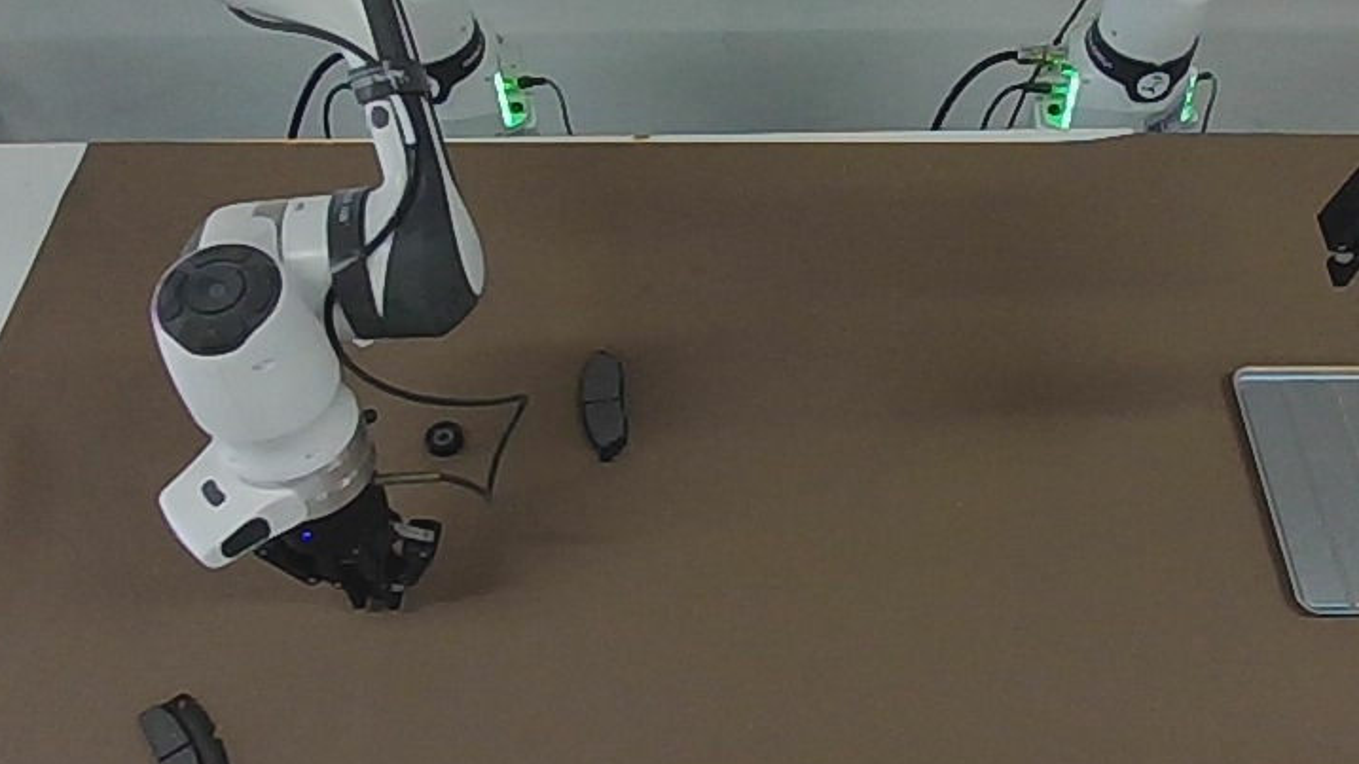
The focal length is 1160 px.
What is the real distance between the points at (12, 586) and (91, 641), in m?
0.088
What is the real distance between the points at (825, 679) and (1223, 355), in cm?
48.6
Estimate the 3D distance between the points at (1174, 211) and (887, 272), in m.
0.305
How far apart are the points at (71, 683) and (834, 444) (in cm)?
62.7
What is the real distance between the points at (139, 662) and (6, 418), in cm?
28.8
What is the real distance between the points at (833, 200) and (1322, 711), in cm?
64.7
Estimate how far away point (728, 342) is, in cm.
109.2
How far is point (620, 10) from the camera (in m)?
1.856
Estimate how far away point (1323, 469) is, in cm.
101.1
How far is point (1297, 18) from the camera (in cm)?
193.1
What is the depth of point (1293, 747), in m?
0.875
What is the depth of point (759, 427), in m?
1.034
